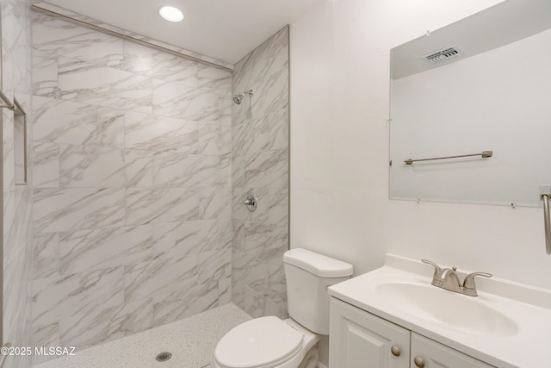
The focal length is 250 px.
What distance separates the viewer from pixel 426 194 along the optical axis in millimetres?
1191

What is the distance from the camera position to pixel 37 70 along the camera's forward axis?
5.51ft

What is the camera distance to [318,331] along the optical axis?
4.62ft

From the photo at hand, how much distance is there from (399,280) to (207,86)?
222 centimetres

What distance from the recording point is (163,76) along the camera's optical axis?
2.15 meters

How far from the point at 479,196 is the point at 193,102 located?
2.19 m

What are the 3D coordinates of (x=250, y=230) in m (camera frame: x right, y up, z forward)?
(-0.23, -0.42, 2.29)

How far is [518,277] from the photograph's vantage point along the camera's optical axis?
3.09 ft

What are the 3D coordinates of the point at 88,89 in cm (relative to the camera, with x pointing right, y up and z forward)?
(-137, 70, 185)

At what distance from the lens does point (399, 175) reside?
1279mm

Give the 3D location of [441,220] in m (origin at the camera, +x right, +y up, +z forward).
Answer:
(0.75, -0.16, 1.14)

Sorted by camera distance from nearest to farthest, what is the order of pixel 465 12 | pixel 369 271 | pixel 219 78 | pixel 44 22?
1. pixel 465 12
2. pixel 369 271
3. pixel 44 22
4. pixel 219 78

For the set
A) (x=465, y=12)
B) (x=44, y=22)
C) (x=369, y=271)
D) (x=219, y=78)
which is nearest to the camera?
(x=465, y=12)

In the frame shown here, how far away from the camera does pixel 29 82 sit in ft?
5.09

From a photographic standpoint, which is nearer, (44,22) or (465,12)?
(465,12)

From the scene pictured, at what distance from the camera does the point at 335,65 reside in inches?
62.3

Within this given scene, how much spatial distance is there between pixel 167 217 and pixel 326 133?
4.97ft

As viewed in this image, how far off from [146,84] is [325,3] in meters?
1.50

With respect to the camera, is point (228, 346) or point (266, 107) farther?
point (266, 107)

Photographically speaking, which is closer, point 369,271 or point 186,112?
point 369,271

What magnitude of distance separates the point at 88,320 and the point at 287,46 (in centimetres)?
252

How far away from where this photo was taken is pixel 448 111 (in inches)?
45.3

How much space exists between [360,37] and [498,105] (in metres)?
0.79
